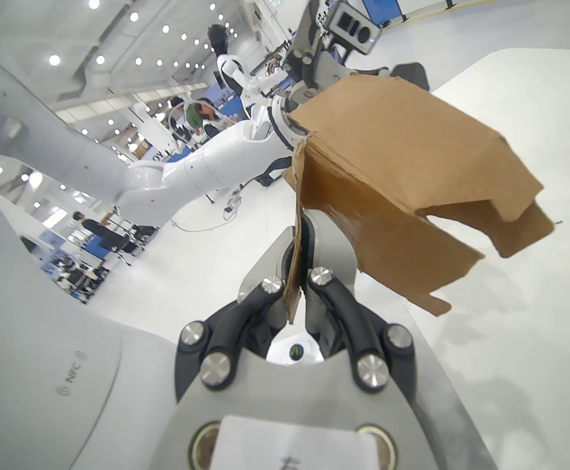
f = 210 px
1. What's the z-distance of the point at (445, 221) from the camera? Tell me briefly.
About 32 cm.
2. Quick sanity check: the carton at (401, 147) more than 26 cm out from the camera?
no
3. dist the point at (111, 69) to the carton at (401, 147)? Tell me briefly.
Approximately 682 cm.
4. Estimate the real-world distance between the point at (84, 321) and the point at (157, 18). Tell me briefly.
Looks like 663 cm.
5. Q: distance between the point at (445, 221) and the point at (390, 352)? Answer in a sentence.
I get 34 cm.
